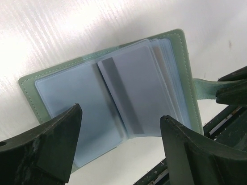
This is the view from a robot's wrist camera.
Camera-to-point (24, 95) range? Give it in mm. A rough figure will do. Answer in JSON.

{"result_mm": 154}

Tell me the distance from the viewpoint to the card holder located at (96, 100). Give it in mm. A rough figure will do. Answer in JSON.

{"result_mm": 172}

More than 70 millimetres between the camera and point (207, 81)? Answer in JSON.

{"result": true}

Find the depth of point (142, 120). Give it in mm. A rough figure will do. Answer in JSON.

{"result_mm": 171}

How much extra depth does point (225, 115) have over point (38, 64)? Give it in mm. A rough figure will do. Answer in JSON.

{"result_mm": 117}

Quick one: depth of point (197, 113)? Give it in mm. A rough figure will do. Answer in JSON.

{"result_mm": 148}

Given 70 millimetres, is point (54, 75) nearer the camera than that? Answer in JSON.

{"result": false}

